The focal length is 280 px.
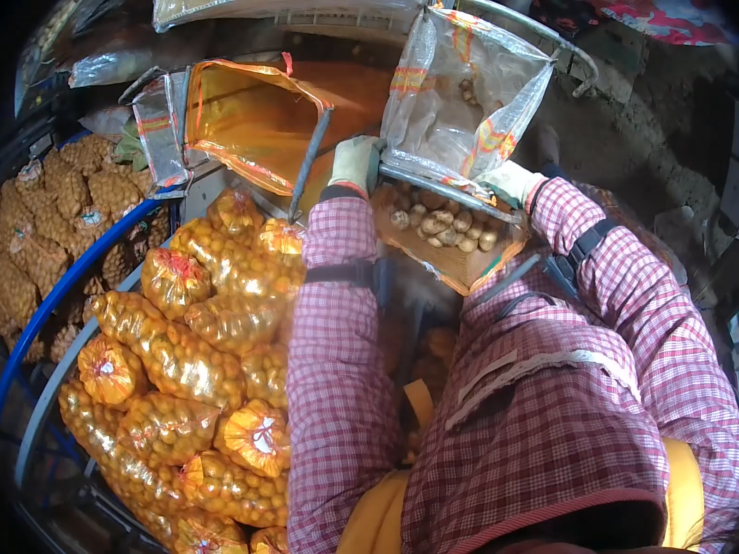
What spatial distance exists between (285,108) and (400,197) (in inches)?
20.53

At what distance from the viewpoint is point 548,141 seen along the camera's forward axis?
74.3 cm

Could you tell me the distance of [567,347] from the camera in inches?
6.85

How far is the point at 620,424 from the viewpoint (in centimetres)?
9.4

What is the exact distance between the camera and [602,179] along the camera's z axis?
0.76m

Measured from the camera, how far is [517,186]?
356 millimetres

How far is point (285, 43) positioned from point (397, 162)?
910 mm

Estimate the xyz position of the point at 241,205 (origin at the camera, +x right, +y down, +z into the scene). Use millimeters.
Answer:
(-558, -311, 1121)

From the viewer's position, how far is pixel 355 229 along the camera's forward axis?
1.122 feet

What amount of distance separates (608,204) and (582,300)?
72.5cm

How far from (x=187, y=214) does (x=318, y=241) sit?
167.0cm

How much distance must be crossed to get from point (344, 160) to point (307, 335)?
0.768 ft

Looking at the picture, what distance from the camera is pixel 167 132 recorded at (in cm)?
52.8

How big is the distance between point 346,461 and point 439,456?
8.4cm

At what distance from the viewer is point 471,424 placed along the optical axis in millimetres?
184

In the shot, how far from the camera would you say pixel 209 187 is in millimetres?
1370

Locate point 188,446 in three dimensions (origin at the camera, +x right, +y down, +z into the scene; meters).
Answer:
(-0.565, 0.508, 0.619)

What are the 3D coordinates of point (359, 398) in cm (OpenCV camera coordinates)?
(-1.1, 12.1, 26.4)
